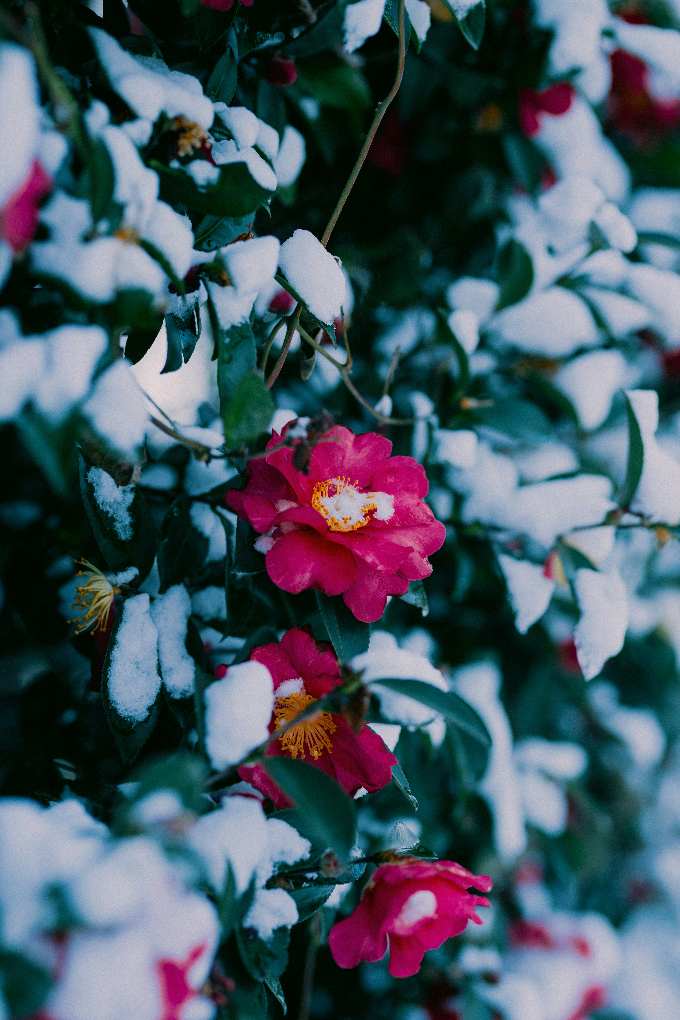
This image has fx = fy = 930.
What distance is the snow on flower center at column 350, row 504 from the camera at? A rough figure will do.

Approx. 33 centimeters

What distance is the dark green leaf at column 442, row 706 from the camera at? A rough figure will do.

Approx. 29 centimeters

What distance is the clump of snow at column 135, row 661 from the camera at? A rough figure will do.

Approx. 33 centimeters

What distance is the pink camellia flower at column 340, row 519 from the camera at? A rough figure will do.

Approx. 33 centimeters

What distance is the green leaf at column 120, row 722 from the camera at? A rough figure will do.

Approx. 32 centimeters

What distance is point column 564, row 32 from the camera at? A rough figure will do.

Approx. 47 centimeters

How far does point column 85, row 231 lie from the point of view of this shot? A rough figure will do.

Approx. 26 centimeters

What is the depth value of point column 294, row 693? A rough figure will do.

Approx. 33 centimeters

